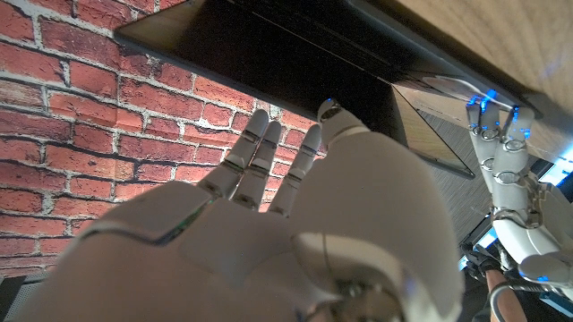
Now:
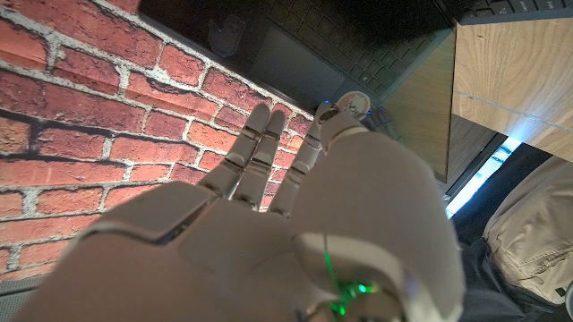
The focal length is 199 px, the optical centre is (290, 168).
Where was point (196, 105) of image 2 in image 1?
[228, 139]
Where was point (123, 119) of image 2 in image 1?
[182, 154]
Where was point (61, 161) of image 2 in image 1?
[148, 183]
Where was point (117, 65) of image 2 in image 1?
[178, 122]
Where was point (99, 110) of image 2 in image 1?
[168, 150]
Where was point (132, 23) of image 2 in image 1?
[185, 95]
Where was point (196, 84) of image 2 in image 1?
[227, 125]
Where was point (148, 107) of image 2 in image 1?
[196, 144]
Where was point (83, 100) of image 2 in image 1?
[160, 145]
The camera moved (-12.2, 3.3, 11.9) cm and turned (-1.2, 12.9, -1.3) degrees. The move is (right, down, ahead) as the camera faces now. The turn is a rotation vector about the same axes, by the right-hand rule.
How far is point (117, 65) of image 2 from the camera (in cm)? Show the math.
Same point in image 1: (178, 122)
Lens distortion: small, but non-square pixels can throw off triangulation
Depth by eye ≈ 37.4 cm
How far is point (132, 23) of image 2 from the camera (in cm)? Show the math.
Same point in image 1: (185, 95)
Lens distortion: small, but non-square pixels can throw off triangulation
Depth by eye ≈ 35.6 cm
